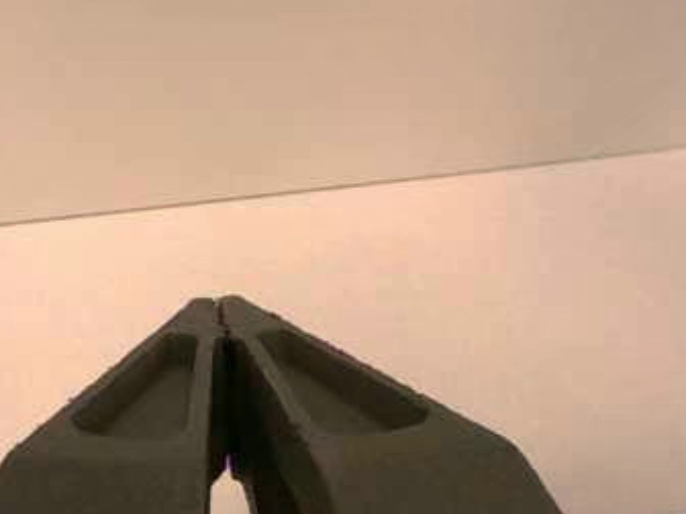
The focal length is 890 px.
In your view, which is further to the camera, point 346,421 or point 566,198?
point 566,198

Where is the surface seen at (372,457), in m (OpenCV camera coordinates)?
(0.002, 0.019, 0.087)

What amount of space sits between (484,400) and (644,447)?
0.336 feet

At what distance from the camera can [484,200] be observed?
821 millimetres

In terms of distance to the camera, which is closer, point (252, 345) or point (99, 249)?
point (252, 345)

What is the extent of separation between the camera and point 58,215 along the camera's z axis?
70.2 cm

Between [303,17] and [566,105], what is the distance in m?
0.286

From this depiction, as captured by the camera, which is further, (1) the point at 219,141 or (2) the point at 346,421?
(1) the point at 219,141

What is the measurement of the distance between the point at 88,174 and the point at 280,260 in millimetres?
169

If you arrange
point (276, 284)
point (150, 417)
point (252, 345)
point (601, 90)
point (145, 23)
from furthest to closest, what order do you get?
1. point (601, 90)
2. point (276, 284)
3. point (145, 23)
4. point (252, 345)
5. point (150, 417)

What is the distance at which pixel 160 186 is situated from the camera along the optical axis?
28.44 inches

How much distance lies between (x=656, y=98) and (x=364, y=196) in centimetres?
29.2

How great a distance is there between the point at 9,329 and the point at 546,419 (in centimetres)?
37.5

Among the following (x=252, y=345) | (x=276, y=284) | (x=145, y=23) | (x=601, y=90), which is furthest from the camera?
(x=601, y=90)

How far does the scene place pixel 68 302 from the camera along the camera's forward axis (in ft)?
2.102

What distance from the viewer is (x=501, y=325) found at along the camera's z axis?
2.316 ft

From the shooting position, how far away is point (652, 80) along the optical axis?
2.813 feet

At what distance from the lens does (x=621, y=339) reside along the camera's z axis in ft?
2.351

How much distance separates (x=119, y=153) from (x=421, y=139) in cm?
26.9

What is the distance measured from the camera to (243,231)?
2.411ft

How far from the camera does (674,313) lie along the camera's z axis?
74.8 cm

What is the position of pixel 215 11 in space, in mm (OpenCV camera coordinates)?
(-93, -181, 634)

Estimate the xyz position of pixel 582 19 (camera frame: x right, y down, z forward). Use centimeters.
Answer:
(19.5, -20.0, 77.5)
